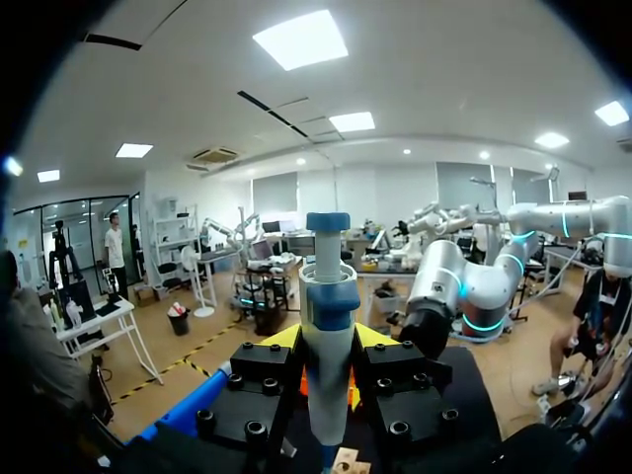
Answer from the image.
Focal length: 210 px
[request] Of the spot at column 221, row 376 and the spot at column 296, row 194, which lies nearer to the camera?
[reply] the spot at column 221, row 376
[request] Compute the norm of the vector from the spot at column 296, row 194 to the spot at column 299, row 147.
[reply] 2.12 m
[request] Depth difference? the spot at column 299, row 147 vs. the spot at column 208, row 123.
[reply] 1.60 m
